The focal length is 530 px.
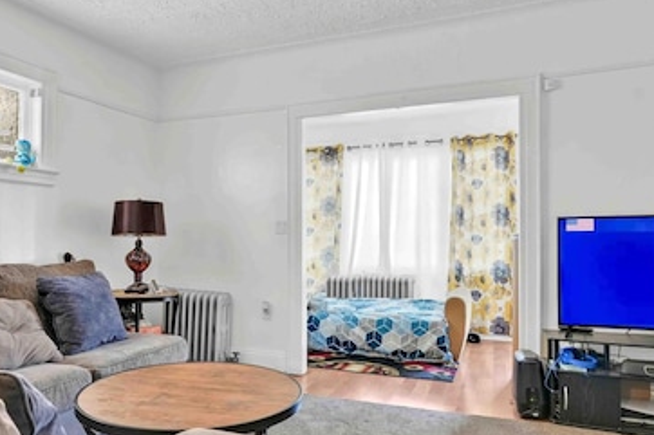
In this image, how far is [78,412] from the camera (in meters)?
1.73

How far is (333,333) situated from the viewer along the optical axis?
4895mm

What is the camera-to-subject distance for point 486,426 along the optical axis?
120 inches

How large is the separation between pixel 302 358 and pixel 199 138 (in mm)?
2090

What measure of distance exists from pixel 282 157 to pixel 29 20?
2065 millimetres

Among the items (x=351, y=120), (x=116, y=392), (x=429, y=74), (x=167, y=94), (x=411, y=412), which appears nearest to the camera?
(x=116, y=392)

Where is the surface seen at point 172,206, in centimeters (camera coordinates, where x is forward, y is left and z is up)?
(465, 142, 10)

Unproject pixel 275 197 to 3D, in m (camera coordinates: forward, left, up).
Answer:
(4.34, 0.44, 0.16)

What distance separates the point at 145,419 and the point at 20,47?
2824 mm

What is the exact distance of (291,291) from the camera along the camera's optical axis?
167 inches

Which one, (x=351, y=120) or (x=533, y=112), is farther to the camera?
(x=351, y=120)

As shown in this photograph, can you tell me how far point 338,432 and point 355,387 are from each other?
3.25 feet

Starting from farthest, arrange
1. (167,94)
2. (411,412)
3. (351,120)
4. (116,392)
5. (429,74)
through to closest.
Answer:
(351,120), (167,94), (429,74), (411,412), (116,392)

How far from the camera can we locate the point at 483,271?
6.03 metres

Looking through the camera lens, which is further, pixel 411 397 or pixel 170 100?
pixel 170 100

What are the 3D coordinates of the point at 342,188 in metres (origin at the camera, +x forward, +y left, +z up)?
(6.59, -0.16, 0.35)

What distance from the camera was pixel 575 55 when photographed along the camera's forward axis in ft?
12.0

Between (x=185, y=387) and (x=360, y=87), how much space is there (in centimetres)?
280

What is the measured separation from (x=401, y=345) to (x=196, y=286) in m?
1.88

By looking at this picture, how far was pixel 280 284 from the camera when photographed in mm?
4292

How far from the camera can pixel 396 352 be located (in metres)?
4.68

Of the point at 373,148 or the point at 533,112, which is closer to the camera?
the point at 533,112

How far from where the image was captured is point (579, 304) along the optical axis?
3.33m
